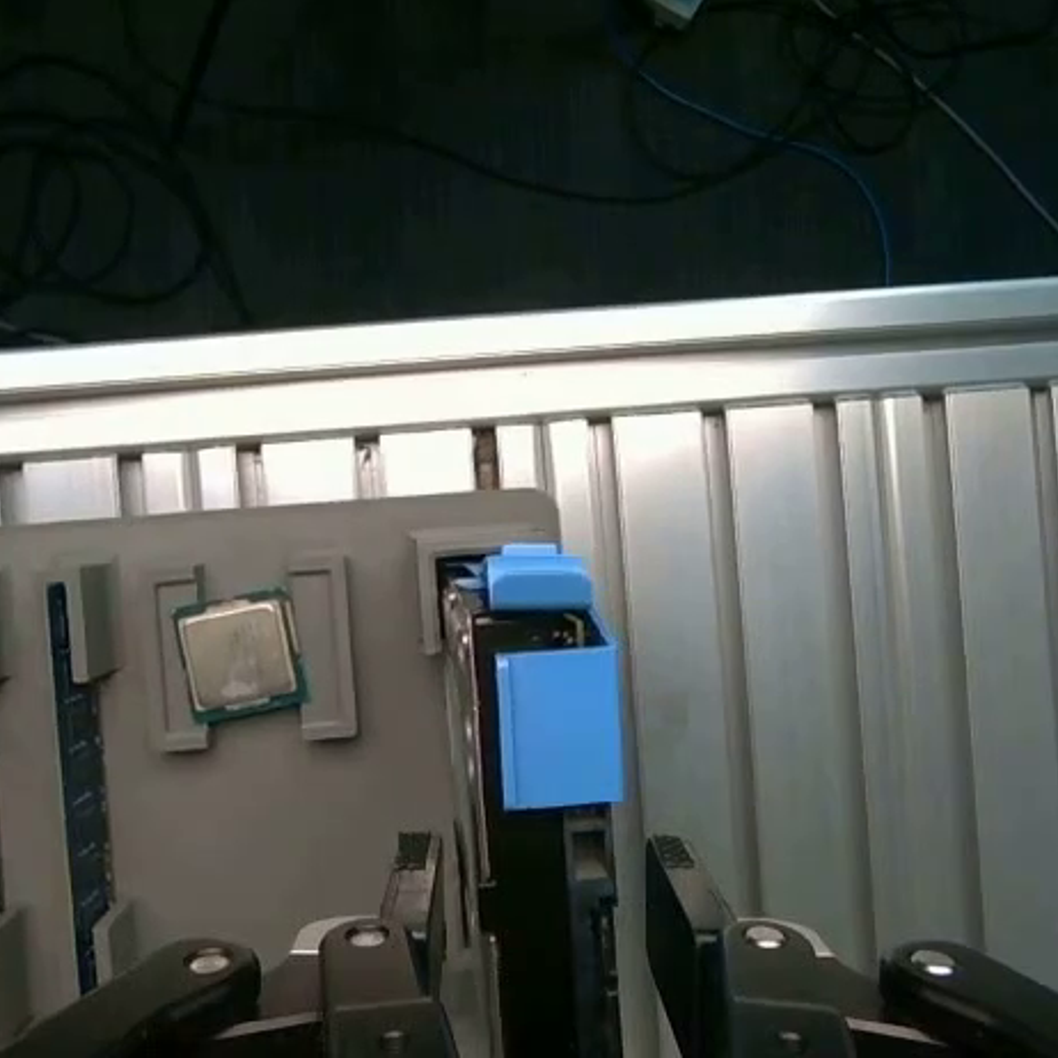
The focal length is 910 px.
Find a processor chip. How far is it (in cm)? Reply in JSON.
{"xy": [239, 651], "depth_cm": 28.6}
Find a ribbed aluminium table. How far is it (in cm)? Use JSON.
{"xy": [901, 646], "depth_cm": 31.7}
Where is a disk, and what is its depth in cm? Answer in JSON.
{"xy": [548, 704], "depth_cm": 15.0}
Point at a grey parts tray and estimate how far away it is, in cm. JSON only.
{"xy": [333, 853], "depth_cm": 29.9}
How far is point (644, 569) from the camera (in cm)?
31.3
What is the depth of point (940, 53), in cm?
116.1
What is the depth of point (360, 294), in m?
1.12
